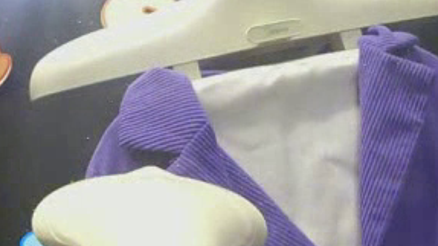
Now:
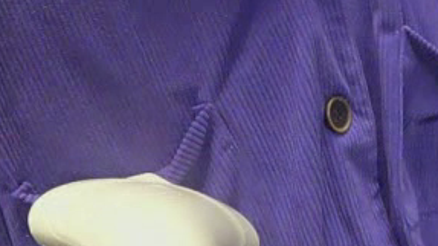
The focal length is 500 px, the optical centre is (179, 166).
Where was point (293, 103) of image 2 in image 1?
out of view
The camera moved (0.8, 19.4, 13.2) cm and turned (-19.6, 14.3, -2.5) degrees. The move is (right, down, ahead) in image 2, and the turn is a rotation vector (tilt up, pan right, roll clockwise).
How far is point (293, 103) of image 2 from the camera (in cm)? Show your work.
Match in image 1: out of view, so can't triangulate
Depth ≈ 26.9 cm
